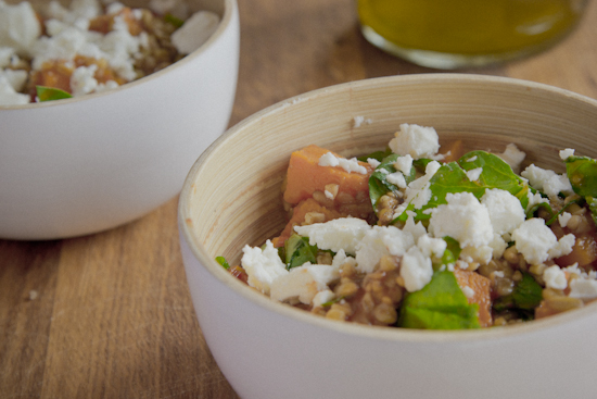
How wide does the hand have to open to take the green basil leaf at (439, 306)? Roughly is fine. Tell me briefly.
Looks like 2 cm.
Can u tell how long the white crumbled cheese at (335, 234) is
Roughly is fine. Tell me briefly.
Roughly 2 cm.
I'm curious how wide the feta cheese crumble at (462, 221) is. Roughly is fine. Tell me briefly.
Roughly 2 cm.
